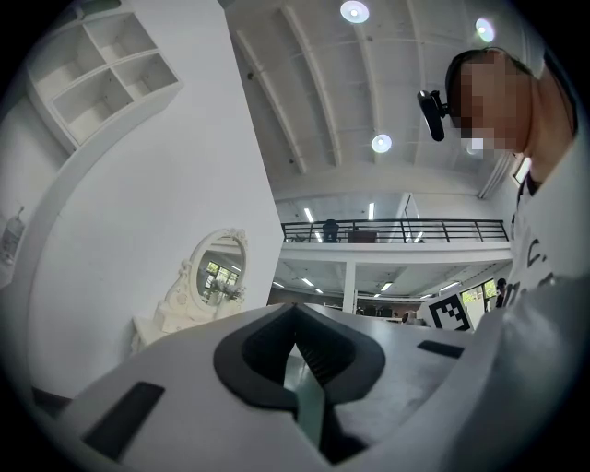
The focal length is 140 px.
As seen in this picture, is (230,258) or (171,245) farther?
(230,258)

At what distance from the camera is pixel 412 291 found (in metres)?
4.35

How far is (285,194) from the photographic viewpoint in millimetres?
5631

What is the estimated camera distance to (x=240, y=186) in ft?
4.00

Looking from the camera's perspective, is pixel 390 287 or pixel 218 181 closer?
pixel 218 181

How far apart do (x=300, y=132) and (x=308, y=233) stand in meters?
3.58

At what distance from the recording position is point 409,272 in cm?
313.1

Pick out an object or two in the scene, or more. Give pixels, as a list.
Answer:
- mirror (217,268)

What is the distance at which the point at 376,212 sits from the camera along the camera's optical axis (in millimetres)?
5588

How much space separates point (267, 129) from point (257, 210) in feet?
14.38

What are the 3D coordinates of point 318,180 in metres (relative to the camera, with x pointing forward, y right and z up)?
(5.256, 0.970, 2.275)

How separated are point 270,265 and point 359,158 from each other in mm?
5269

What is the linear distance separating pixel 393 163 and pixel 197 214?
618.8 cm

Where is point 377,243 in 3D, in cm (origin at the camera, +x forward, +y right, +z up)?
(313.9, 205.7, -15.8)

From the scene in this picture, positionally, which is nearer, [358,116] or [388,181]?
[358,116]

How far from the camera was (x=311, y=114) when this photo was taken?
367.7 centimetres

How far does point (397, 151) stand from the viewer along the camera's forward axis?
384.7 cm

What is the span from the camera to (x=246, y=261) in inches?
49.29
